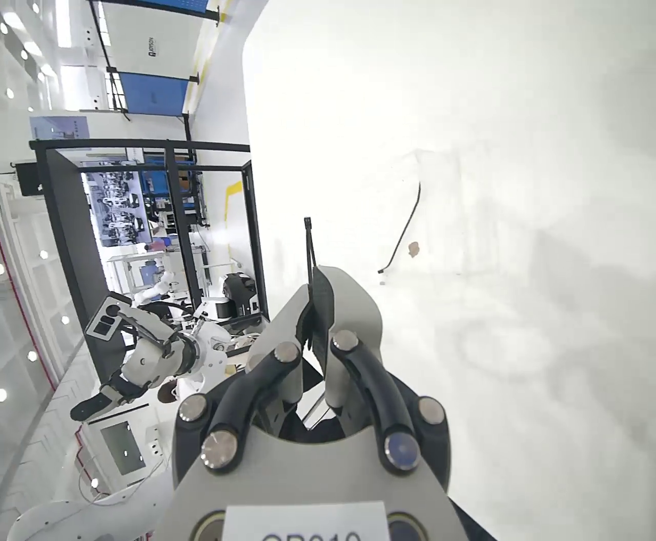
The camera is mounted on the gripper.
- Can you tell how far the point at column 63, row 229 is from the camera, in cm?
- 58.0 centimetres.
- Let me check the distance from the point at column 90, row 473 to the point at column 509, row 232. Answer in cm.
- 465.9 centimetres.
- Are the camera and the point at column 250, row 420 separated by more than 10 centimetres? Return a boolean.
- False
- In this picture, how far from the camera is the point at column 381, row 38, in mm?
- 212 millimetres.
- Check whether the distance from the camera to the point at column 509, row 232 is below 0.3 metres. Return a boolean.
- True
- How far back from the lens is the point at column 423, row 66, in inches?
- 7.3 inches.
